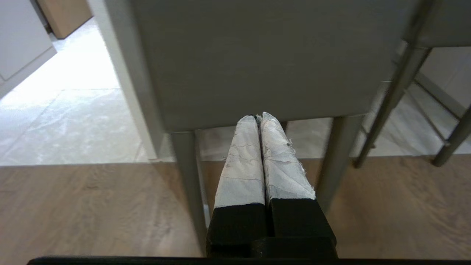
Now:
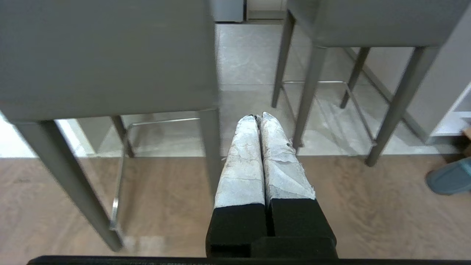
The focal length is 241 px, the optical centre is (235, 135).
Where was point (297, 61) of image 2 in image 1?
hidden
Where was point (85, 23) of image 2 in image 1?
[294, 27]
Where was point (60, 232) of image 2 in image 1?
[143, 240]
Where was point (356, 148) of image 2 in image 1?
[418, 149]
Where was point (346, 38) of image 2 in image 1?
[451, 38]
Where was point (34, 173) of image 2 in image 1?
[100, 179]
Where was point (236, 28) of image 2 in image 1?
hidden
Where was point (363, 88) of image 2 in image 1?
[408, 87]
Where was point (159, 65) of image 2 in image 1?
[339, 70]
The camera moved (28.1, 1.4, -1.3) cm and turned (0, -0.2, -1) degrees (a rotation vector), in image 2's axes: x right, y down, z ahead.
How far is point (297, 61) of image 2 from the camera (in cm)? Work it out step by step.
In image 1: hidden, so can't triangulate
Estimated depth ≈ 170.2 cm
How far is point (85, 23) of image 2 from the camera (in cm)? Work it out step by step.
In image 1: (294, 27)
Lens distortion: small
Corrected for the turn = (294, 27) rotated by (0, 0.2, 1) degrees = (297, 28)
Shift in x = 297 - 85 = 212 px
Pixels from centre = 297 - 235 = 62 px
Depth = (focal length * move right - pixels from centre * move ahead) / shift = (241 * 28.1 - 62 * (-1.3)) / 212 = (6772.1 - (-80.6)) / 212 = 6852.7 / 212 = 32.3 cm
